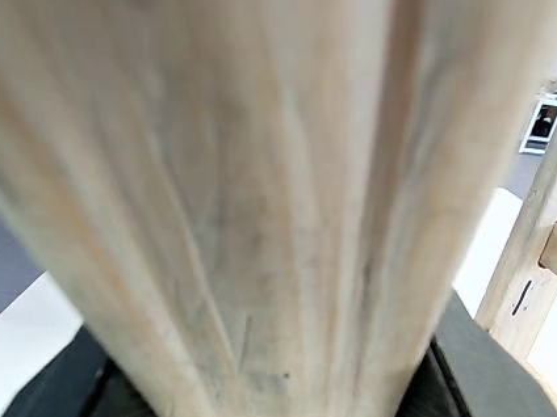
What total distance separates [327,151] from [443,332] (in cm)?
3.8

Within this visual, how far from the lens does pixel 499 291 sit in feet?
0.81

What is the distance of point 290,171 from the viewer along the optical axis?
0.153 ft

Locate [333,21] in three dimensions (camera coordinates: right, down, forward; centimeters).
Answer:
(0.5, -1.8, 4.1)

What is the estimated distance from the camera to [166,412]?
0.07m

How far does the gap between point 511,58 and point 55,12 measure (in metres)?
0.05

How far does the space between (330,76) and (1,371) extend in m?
0.30

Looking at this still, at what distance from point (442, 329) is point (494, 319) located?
0.22 meters

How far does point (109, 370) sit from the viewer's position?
0.194 feet

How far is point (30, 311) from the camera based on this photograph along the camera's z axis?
0.995 ft

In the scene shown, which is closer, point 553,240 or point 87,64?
point 87,64

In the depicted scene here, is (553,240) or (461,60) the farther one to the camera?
(553,240)

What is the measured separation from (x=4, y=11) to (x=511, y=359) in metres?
0.08

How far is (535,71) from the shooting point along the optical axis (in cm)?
4.5

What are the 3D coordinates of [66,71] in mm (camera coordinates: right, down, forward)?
(-22, -14, 43)

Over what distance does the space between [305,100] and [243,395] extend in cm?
4.5

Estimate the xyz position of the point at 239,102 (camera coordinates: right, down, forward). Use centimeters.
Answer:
(-0.4, -1.1, 4.4)

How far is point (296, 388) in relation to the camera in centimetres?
6.0

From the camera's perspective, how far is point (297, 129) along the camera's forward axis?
0.04 meters

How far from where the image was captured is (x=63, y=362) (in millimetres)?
60

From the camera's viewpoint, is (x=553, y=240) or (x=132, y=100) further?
(x=553, y=240)
